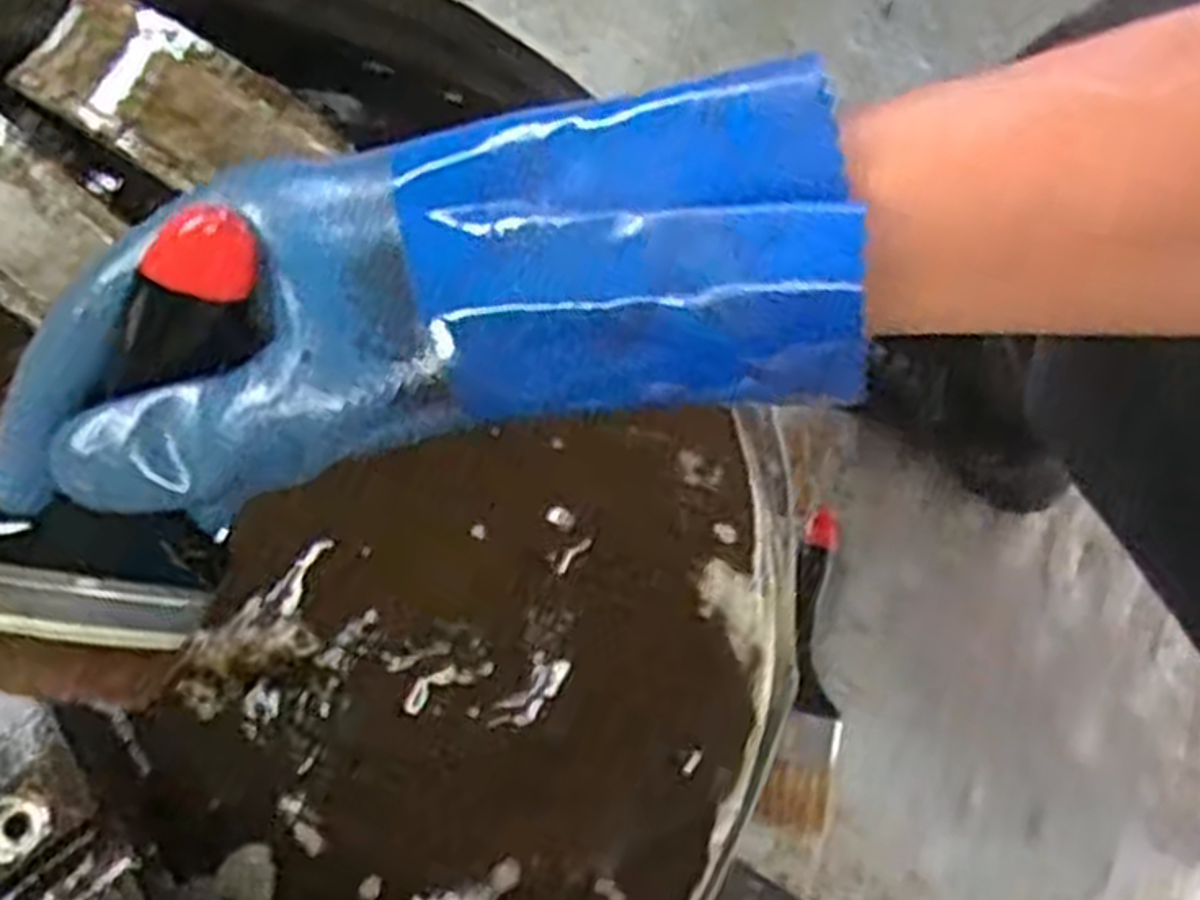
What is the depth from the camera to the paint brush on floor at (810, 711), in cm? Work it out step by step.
Edge pixels: (835, 515), (783, 835)
Actual span across the line of sight ≈ 21.7 cm
Apparent span = √((835 - 783)² + (835 - 515)²) = 324 px
Focal length ≈ 1220 px
Depth = focal length · actual span / apparent span = 1220 · 21.7 / 324 = 81.7 cm
